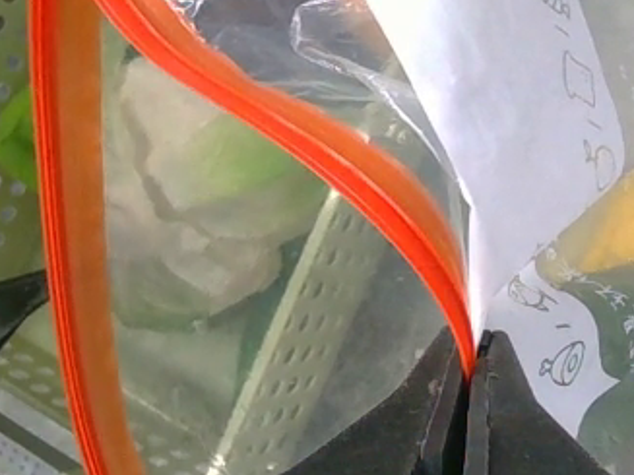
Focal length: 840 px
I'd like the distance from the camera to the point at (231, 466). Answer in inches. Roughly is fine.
13 inches
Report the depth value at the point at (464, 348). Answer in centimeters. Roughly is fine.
12 centimeters
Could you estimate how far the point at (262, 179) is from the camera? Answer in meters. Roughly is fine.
0.34 meters
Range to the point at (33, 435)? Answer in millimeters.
397 millimeters
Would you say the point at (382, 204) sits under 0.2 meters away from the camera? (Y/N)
Y
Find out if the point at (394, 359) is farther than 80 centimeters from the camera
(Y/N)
N
